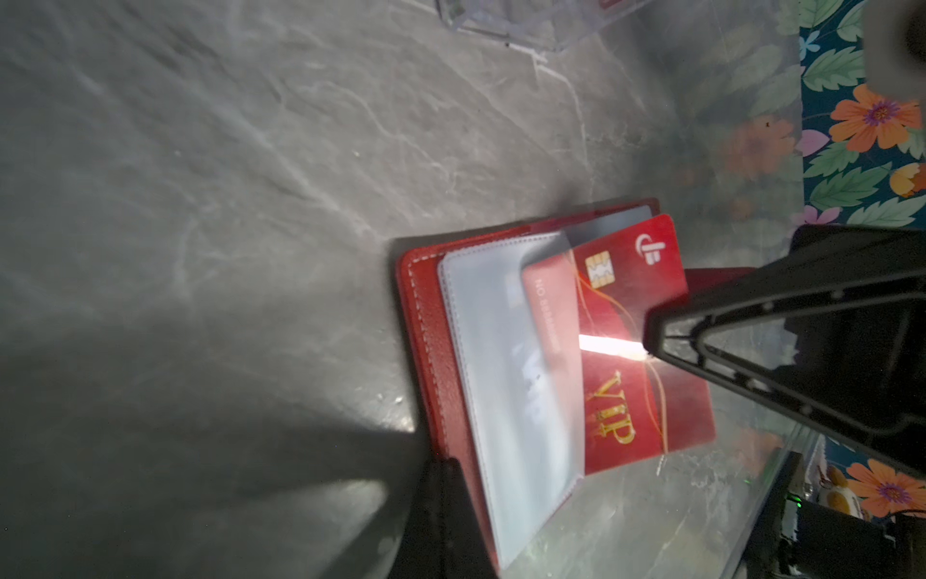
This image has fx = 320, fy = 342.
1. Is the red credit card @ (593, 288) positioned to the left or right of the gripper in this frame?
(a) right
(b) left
a
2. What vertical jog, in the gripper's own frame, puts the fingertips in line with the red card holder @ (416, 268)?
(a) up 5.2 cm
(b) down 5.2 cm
a
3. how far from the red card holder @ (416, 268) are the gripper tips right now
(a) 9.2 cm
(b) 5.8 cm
b
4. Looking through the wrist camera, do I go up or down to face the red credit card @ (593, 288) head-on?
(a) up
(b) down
a
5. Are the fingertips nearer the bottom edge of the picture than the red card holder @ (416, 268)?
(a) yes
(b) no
a
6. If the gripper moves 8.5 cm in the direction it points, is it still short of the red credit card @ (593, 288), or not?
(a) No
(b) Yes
a
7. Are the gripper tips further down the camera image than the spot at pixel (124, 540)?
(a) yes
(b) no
b
